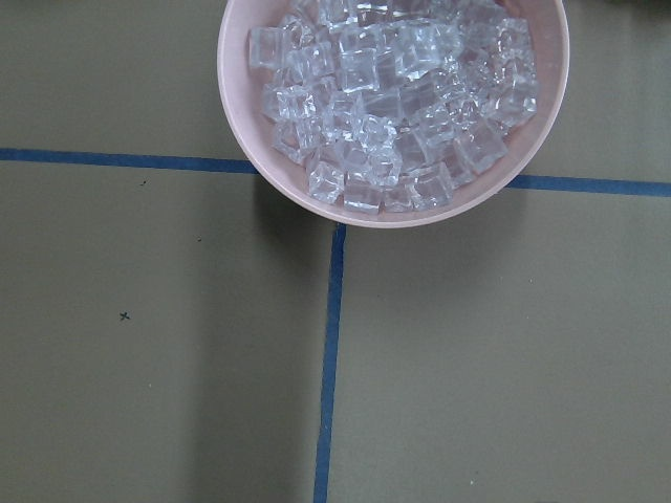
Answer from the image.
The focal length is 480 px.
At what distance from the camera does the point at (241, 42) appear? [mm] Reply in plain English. The point at (241, 42) sits 307 mm from the camera.
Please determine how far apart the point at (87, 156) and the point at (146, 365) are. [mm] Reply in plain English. The estimated distance from the point at (146, 365) to the point at (87, 156) is 175 mm.
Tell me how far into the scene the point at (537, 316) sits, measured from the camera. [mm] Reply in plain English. The range from the camera to the point at (537, 316) is 363 mm.
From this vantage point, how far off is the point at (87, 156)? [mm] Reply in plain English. The image puts the point at (87, 156) at a depth of 393 mm.
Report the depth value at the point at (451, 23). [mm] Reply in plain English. From where the picture was taken, the point at (451, 23) is about 310 mm away.
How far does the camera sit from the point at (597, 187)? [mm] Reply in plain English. The camera sees the point at (597, 187) at a depth of 363 mm.
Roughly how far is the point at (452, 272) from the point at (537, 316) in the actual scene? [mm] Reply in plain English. Measured point to point, the point at (452, 272) and the point at (537, 316) are 71 mm apart.
